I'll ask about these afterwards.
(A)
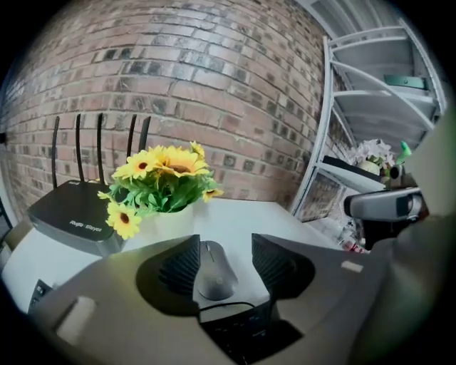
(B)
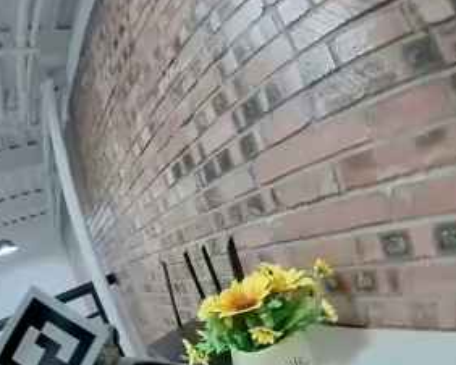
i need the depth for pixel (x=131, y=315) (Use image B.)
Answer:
That's 161.3 cm.
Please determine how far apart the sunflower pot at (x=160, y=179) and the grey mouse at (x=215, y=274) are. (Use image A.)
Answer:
Straight line: 15.8 cm.
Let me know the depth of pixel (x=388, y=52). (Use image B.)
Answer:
About 30.1 cm from the camera.
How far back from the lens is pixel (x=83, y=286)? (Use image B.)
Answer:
Its depth is about 152.3 cm.
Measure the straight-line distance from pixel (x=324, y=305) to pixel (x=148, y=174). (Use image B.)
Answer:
Estimated: 76.9 cm.
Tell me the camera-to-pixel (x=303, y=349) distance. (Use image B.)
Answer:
It's 27.5 cm away.
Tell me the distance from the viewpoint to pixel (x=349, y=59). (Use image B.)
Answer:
Around 34.5 cm.
